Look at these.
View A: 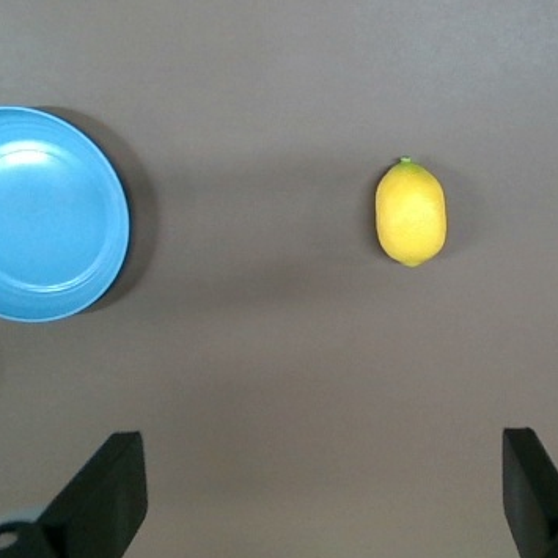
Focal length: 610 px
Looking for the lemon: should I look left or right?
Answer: right
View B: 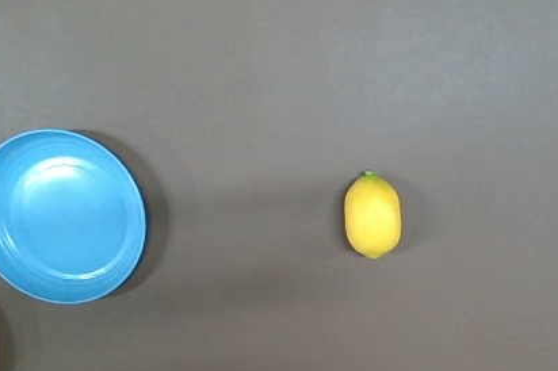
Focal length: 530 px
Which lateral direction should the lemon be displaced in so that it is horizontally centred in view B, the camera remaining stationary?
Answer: left
